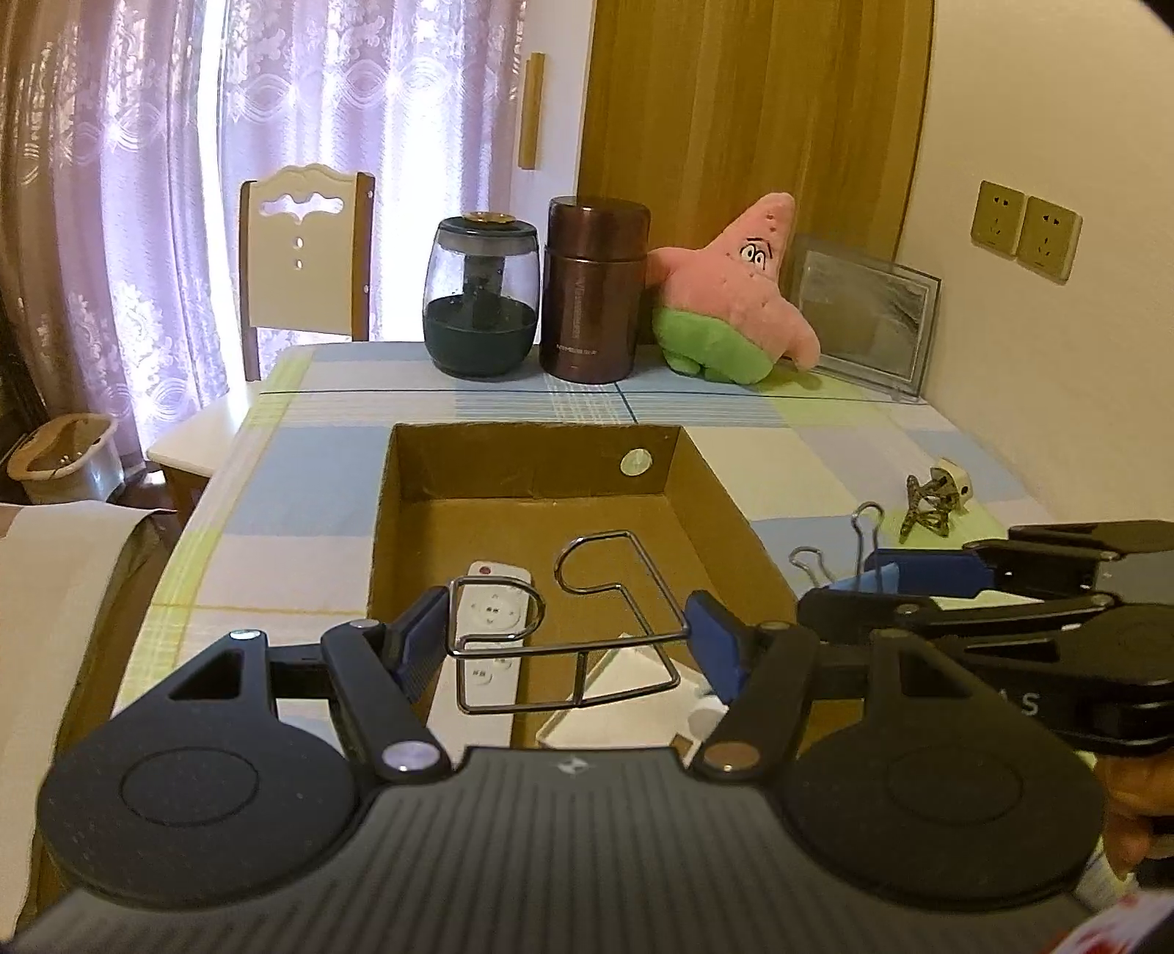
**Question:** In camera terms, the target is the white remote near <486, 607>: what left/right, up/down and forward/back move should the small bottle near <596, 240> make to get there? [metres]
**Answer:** 0.072 metres left, 0.305 metres down, 0.221 metres back.

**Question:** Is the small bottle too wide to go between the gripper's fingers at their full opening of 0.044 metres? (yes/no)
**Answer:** Yes.

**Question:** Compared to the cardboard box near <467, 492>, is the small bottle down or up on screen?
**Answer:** Up.

